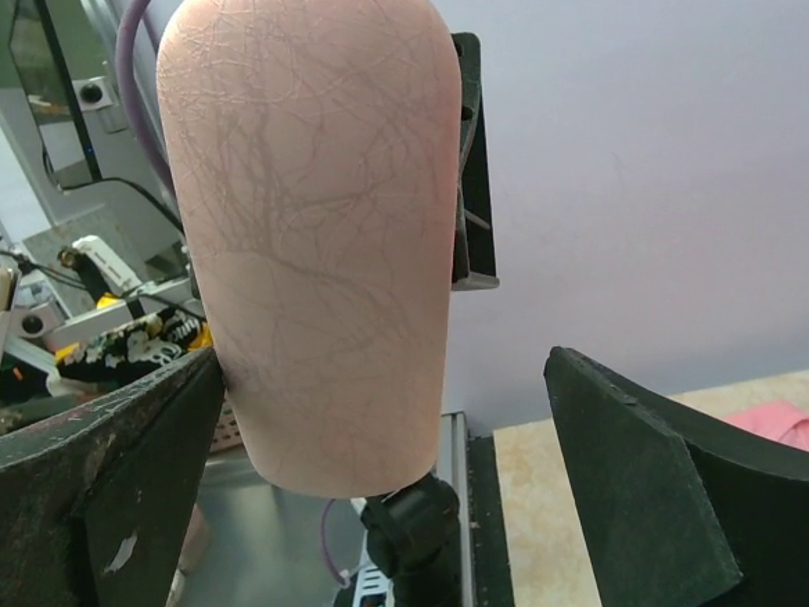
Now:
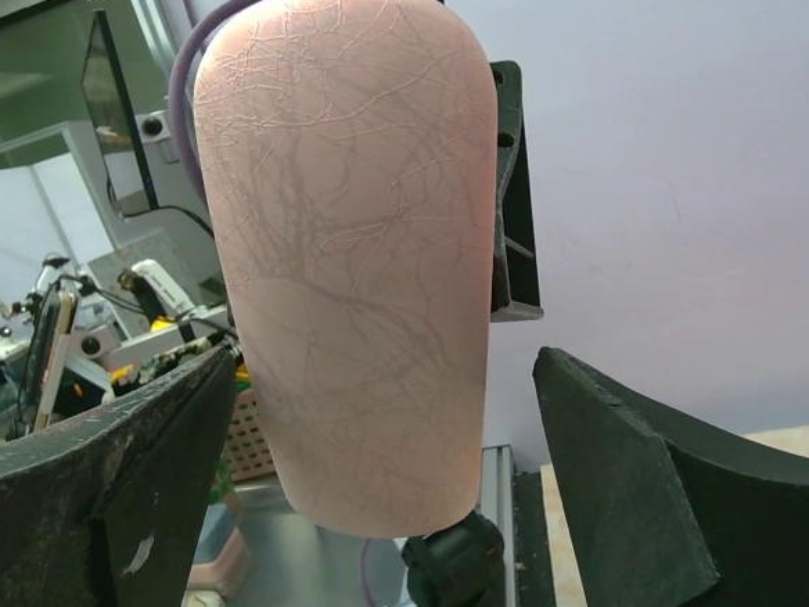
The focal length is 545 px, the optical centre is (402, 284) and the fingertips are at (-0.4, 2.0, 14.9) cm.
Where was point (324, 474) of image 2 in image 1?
[290, 440]
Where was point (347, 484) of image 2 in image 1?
[312, 449]
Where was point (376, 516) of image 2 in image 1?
[339, 478]
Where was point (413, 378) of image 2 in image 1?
[377, 347]
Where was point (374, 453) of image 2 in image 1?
[339, 419]
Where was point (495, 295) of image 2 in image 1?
[455, 268]
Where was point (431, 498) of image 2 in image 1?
[393, 459]
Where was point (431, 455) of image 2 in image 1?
[393, 419]
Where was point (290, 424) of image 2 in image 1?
[257, 394]
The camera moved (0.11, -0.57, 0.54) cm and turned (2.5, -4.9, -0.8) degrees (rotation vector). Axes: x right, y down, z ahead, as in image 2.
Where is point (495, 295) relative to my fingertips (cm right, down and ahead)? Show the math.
Same point in image 1: (455, 268)
Lens distortion: small
Without the rotation = (455, 268) rotated by (-2.5, 4.9, 0.8) degrees = (503, 293)
Disparity in x = 503 - 495 = 8 px, too small to triangulate
Depth ≈ 14.3 cm
Right of the camera = (x - centre x) · depth / focal length = (495 - 402) · 14.3 / 545 = 2.4 cm
Down from the camera = (y - centre y) · depth / focal length = (295 - 284) · 14.3 / 545 = 0.3 cm
Offset = (right, down, depth) - fingertips = (2.4, 0.3, 14.3) - (-0.4, 2.0, 14.9) = (2.8, -1.7, -0.6) cm
Between the fingers? maybe
